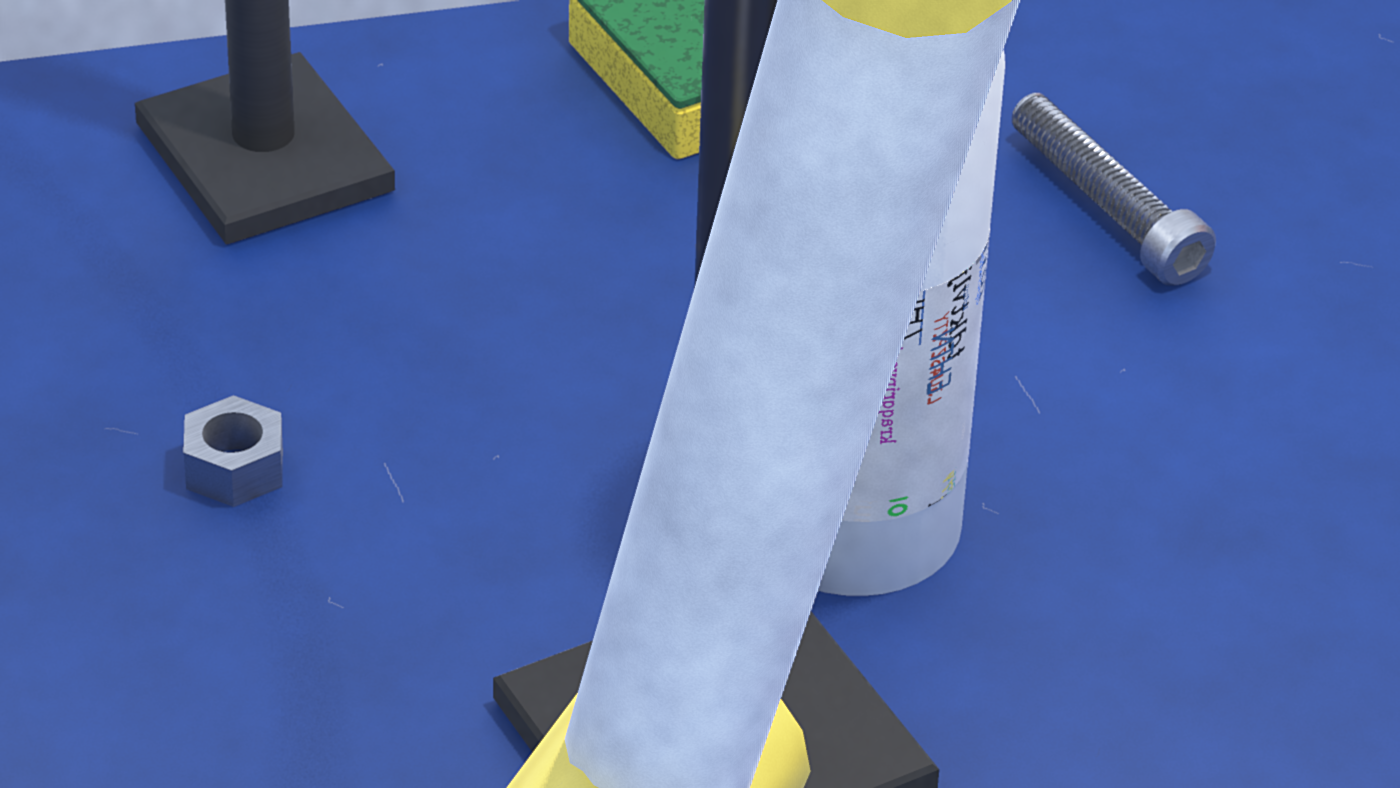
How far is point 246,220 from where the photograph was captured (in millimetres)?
1845

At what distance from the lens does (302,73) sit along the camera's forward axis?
6.288 feet

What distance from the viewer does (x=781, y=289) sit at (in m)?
1.177

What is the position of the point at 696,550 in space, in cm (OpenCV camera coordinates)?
(-0.1, 4.5, 125.7)

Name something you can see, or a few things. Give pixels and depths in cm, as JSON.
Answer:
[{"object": "bolt", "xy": [1118, 193], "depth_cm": 185.7}]

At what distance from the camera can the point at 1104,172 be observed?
6.122ft

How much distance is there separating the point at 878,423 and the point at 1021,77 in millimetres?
358

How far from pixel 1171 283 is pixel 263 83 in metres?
0.397

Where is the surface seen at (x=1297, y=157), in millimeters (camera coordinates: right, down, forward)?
(265, -105, 1916)

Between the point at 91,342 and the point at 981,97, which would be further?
the point at 91,342

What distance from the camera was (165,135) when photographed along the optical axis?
74.07 inches

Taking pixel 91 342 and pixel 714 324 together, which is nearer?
pixel 714 324

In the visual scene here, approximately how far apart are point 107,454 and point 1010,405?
37.0 centimetres

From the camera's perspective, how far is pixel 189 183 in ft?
6.122

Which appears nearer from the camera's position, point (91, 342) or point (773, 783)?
point (773, 783)

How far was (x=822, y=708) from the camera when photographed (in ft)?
5.359

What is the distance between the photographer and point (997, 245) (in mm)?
1864

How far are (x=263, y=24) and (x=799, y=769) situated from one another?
556mm
